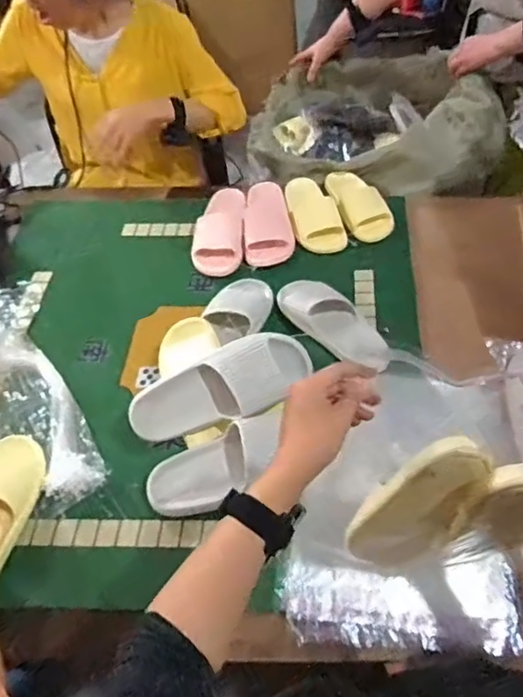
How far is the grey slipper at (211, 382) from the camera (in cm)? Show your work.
Opposite edges: (134, 433), (304, 348)
Physical size across the line of sight ≈ 29.9 cm
Apparent size = √((304 - 134)² + (433 - 348)²) = 190 px
Focal length ≈ 530 px
Distance from the camera = focal length · physical size / apparent size = 530 · 29.9 / 190 = 83.4 cm
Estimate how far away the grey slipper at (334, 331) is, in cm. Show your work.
Opposite edges: (282, 286), (387, 366)
Physical size across the line of sight ≈ 24.0 cm
Apparent size = √((387 - 282)² + (366 - 286)²) = 132 px
Distance from the camera = focal length · physical size / apparent size = 530 · 24.0 / 132 = 96.4 cm
